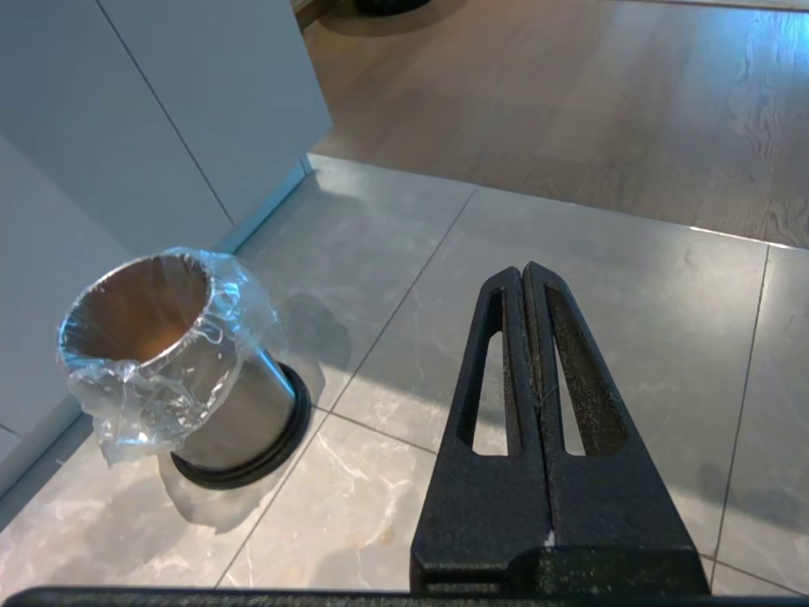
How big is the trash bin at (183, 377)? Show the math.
Actual size ≈ 34.4 cm
Edge pixels: (135, 259), (229, 487)
Apparent size = √((229 − 135)² + (487 − 259)²) = 247 px
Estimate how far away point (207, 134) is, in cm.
90.9
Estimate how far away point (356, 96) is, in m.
1.44
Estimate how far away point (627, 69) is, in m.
1.38
